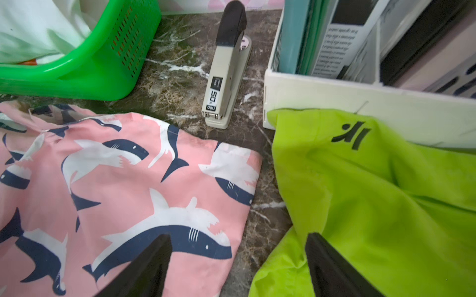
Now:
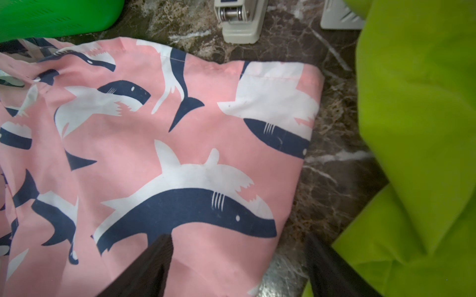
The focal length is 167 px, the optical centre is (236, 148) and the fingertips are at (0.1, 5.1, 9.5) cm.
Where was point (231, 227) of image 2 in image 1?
[201, 254]
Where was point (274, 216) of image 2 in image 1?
[231, 244]
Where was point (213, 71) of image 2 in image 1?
[197, 144]
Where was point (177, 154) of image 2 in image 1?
[166, 199]
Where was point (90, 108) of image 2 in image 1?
[96, 159]
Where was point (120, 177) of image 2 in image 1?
[119, 216]
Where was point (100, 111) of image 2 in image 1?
[106, 162]
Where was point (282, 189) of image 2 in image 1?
[236, 226]
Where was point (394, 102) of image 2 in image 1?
[290, 179]
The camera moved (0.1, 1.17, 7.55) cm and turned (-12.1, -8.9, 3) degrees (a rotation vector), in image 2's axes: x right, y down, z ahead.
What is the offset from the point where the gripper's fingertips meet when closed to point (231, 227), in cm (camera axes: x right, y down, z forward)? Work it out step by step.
Same point in image 1: (201, 254)
Lens distortion: small, but non-square pixels can throw off triangulation
Estimated depth ≈ 11.4 cm
Right of the camera ≈ -0.4 cm
Down from the camera ≈ 5.0 cm
Offset = (right, down, depth) - fingertips = (-0.4, 5.0, 11.4) - (0.1, 5.1, 9.5) = (-0.5, -0.1, 1.9) cm
Would closing now pinch that exact spot? no
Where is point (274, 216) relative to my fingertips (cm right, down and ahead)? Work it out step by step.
Same point in image 1: (231, 244)
Lens distortion: small
Corrected for the turn = (231, 244) rotated by (12.1, 8.9, -3) degrees = (260, 202)
Disparity in x = 260 - 274 = -14 px
Pixels from centre = 260 - 236 = 24 px
Depth = (focal length * move right - pixels from centre * move ahead) / disparity = (167 * 0.1 - 24 * 7.55) / (-14) = (16.7 - 181.2) / (-14) = -164.5 / (-14) = 11.8 cm
Right of the camera ≈ 2.7 cm
Down from the camera ≈ 4.4 cm
Offset = (right, down, depth) - fingertips = (2.7, 4.4, 11.8) - (0.1, 5.1, 9.5) = (2.6, -0.7, 2.3) cm
Would closing now pinch that exact spot? no
